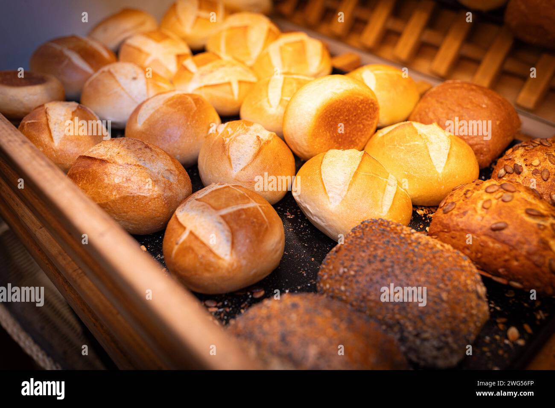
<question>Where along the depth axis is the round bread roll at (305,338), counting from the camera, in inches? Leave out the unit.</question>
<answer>10.5</answer>
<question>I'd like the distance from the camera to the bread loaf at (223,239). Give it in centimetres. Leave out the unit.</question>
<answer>34.3</answer>
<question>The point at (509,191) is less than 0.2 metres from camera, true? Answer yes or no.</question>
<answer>No.</answer>
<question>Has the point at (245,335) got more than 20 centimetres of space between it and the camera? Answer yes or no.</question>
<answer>Yes.</answer>
